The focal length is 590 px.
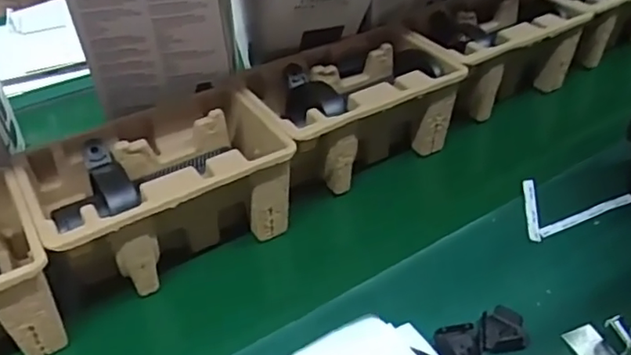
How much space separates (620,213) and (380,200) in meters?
0.246

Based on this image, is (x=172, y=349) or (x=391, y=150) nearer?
(x=172, y=349)

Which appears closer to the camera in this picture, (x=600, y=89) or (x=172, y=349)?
(x=172, y=349)

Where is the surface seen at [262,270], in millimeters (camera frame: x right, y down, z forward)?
(-55, 97, 605)

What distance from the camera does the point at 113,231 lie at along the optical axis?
470mm

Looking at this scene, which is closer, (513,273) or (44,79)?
(513,273)

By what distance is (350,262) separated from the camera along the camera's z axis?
63.5cm

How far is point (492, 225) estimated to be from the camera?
23.09 inches

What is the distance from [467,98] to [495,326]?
33.3cm

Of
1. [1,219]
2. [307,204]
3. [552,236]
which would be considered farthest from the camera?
[307,204]

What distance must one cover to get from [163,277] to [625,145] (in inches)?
19.67

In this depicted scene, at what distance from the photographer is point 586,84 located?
0.888 meters

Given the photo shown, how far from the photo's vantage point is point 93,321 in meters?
0.538

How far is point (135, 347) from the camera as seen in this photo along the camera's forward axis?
0.549 metres

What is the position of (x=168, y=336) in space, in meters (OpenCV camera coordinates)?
(-0.141, 0.153, 0.562)

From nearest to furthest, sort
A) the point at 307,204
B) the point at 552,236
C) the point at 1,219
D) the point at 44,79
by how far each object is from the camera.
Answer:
the point at 1,219, the point at 552,236, the point at 307,204, the point at 44,79

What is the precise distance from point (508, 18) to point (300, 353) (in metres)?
0.583

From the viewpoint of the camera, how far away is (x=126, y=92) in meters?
0.648

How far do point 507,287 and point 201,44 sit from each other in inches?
15.59

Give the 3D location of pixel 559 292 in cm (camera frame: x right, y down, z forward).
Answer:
(22.0, 10.4, 52.7)

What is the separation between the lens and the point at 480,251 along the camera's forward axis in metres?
0.548

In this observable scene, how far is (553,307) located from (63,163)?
461 millimetres

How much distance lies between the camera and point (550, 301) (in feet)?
1.694
